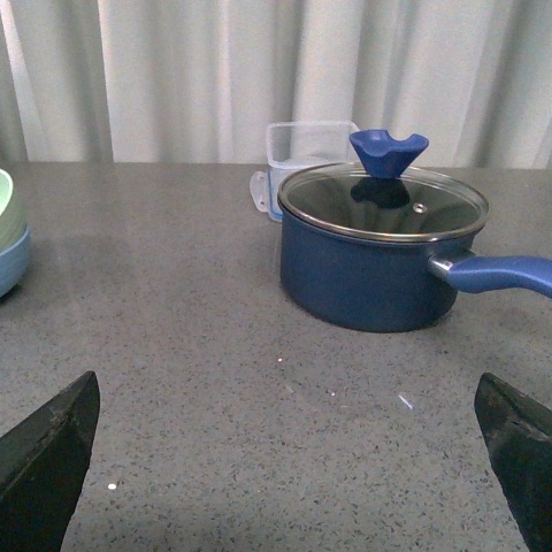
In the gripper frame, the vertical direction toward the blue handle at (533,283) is down.
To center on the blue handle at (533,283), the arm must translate right.
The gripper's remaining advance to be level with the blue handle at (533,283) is 15.1 centimetres.
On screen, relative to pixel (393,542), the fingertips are higher.
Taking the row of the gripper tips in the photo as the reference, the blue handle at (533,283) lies above it.
